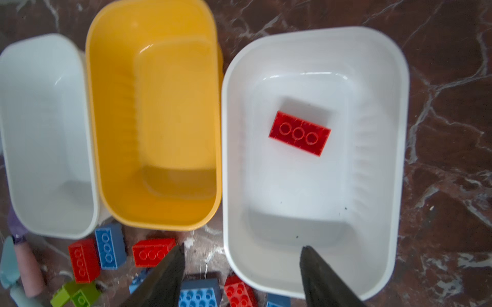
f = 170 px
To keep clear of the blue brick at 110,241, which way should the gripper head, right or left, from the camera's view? right
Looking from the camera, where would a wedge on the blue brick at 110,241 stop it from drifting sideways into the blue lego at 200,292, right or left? right
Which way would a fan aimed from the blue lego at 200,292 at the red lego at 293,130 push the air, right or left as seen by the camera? right
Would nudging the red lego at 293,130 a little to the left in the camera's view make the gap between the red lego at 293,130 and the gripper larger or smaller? smaller
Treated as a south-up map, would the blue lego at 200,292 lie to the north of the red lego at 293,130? yes
